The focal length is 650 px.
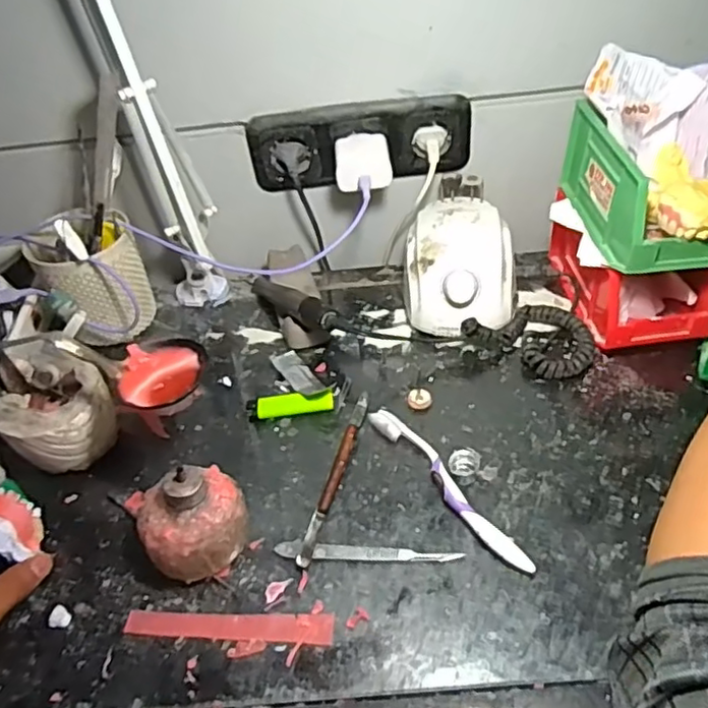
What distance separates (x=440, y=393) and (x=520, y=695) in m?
0.26

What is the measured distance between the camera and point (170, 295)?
73.8cm

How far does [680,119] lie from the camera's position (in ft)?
1.86

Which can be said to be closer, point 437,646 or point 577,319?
point 437,646

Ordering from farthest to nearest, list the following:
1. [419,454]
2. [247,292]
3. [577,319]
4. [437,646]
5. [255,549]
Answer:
[247,292] → [577,319] → [419,454] → [255,549] → [437,646]

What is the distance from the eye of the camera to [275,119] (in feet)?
2.10

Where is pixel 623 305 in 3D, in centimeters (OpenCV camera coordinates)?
(23.9, -4.3, 57.0)

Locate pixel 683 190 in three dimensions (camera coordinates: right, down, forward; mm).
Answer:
(259, -128, 506)

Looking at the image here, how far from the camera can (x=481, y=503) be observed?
501 mm

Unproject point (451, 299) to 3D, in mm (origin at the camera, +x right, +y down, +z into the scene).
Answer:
(90, -50, 601)

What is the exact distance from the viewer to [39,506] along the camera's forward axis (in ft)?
1.72

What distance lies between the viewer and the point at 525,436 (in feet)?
1.77

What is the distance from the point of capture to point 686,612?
1.148 feet

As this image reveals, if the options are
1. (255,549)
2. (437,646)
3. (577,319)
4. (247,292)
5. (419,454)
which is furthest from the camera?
(247,292)

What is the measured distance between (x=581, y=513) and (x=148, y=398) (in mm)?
334

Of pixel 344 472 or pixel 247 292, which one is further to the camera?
pixel 247 292

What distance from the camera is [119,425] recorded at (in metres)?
0.58

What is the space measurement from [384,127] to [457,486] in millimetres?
360

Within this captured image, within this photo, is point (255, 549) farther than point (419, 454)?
No

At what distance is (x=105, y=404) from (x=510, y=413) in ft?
1.13

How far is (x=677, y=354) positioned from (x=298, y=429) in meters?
0.36

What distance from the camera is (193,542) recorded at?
1.469 ft

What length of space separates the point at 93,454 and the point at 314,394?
0.631 ft
